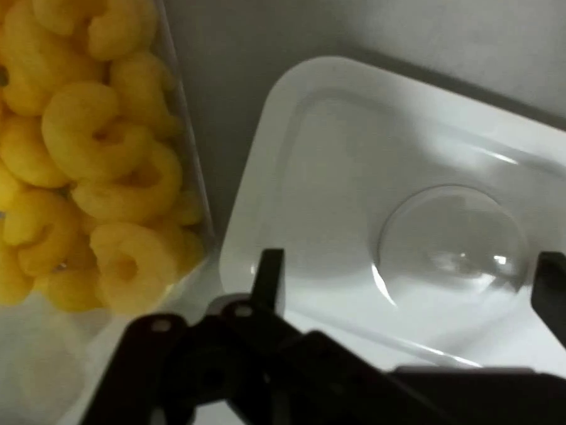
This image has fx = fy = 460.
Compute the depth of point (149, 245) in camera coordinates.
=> approximately 169 mm
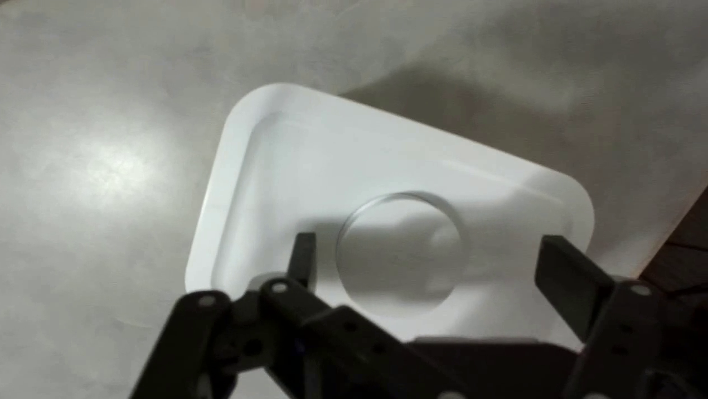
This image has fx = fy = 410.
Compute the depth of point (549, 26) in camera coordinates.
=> approximately 316 mm
